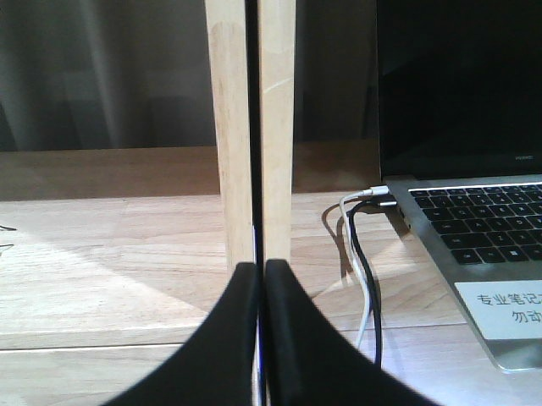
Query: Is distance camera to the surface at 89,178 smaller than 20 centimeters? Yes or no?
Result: no
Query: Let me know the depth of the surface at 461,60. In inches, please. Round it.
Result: 17 inches
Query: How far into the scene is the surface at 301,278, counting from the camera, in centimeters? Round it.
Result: 34 centimeters
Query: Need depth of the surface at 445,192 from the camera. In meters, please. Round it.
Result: 0.41 meters
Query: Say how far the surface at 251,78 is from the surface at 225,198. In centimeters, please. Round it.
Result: 7 centimeters
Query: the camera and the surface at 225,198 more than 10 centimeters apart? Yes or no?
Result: yes
